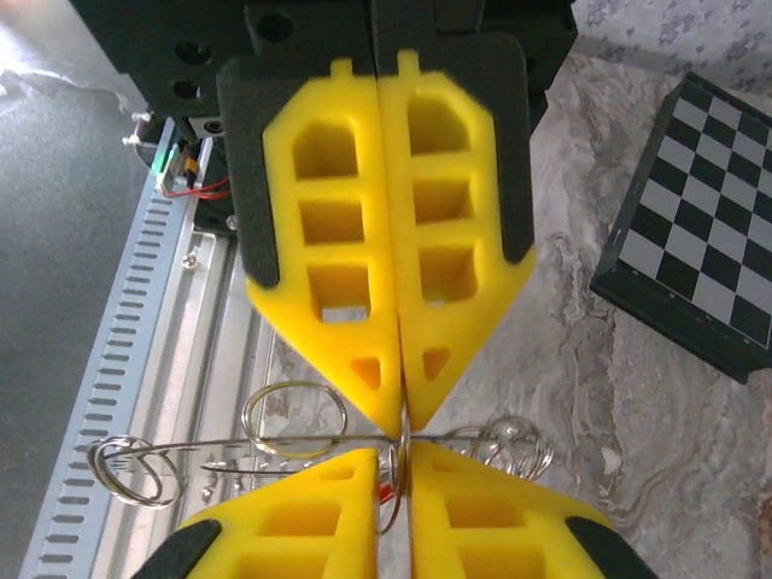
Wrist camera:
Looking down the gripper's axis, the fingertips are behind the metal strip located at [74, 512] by 15 centimeters.
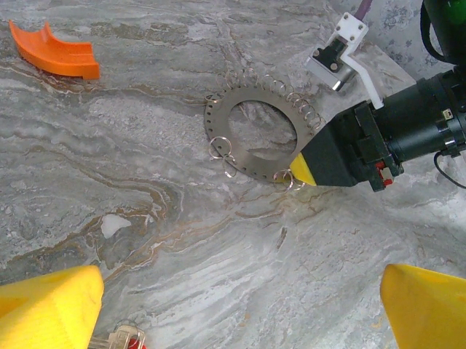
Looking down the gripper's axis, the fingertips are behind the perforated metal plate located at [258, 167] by 21 centimeters.
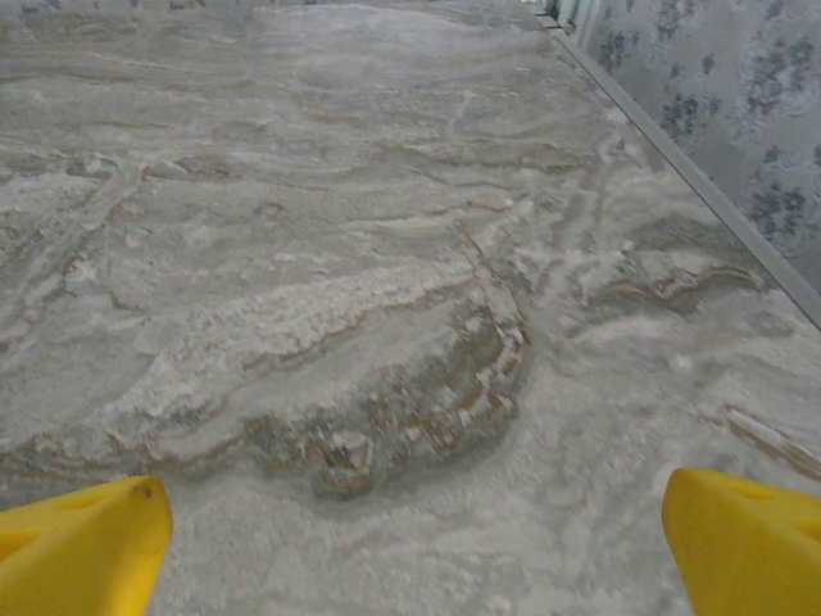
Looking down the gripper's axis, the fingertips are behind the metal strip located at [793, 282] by 15 centimeters.
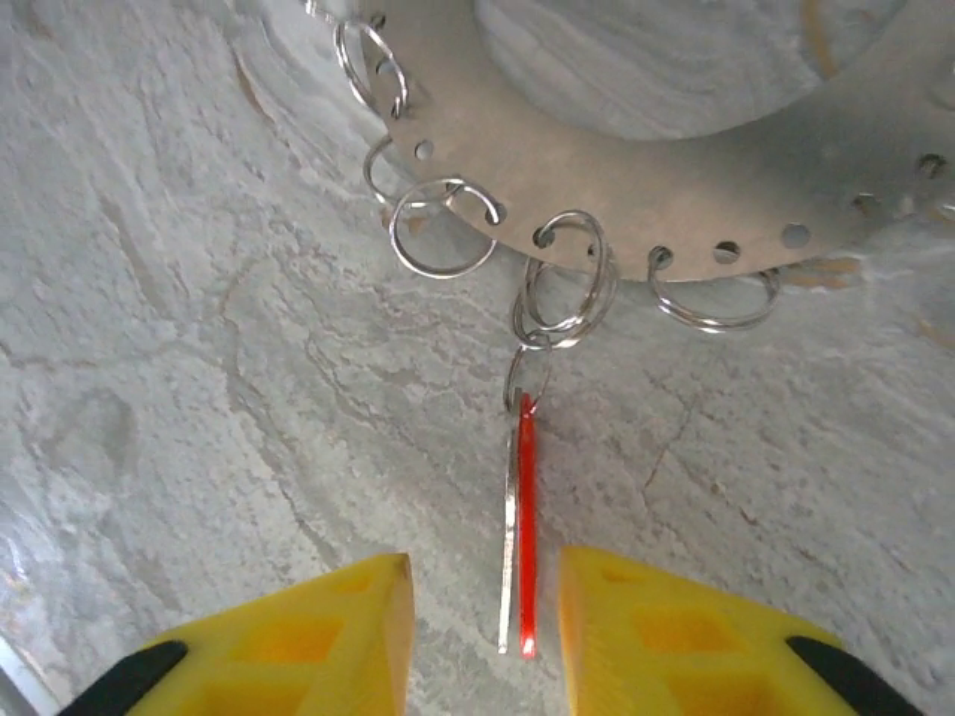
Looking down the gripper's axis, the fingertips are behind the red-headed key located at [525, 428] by 3 centimeters.
